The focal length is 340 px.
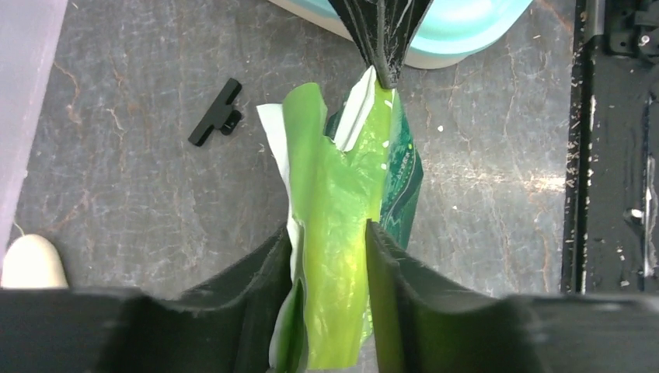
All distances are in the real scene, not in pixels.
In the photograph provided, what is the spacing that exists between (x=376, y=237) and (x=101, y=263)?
452 millimetres

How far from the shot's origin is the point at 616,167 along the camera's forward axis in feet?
1.269

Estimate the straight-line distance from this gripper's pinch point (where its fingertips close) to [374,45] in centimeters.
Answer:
11.6

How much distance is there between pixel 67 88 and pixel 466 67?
0.547 meters

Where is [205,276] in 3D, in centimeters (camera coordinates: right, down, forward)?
(-16.2, 11.1, 41.8)

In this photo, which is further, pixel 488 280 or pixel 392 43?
pixel 488 280

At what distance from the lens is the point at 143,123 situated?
0.453m

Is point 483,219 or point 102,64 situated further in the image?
point 102,64

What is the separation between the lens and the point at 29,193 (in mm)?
456

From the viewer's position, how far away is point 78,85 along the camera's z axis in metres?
0.470

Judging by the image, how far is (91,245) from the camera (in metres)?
0.438

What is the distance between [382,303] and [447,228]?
1.050ft

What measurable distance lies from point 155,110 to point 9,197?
0.233 meters

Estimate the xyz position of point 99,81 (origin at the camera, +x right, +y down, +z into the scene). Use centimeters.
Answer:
(-33.1, -14.9, 46.8)

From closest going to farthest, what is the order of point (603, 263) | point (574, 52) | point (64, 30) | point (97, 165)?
point (603, 263)
point (574, 52)
point (97, 165)
point (64, 30)

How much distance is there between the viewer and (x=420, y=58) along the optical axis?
0.382 meters

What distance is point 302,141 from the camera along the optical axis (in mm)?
175

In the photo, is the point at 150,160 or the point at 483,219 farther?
the point at 150,160

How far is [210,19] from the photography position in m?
0.464

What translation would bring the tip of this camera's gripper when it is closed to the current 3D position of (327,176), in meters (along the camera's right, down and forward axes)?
(-0.002, -0.025, 0.039)

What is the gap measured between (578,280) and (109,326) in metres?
0.465

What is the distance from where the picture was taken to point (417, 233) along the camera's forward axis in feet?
1.313

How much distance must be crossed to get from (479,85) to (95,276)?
1.798 ft

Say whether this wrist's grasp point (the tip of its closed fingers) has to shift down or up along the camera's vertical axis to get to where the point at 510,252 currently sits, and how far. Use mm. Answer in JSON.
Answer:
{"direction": "down", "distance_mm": 58}

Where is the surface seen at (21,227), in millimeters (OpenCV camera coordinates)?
(-425, 54, 450)

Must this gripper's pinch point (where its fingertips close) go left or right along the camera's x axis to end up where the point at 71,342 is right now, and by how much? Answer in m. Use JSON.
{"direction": "left", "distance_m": 0.023}

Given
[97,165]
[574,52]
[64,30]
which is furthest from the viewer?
[64,30]
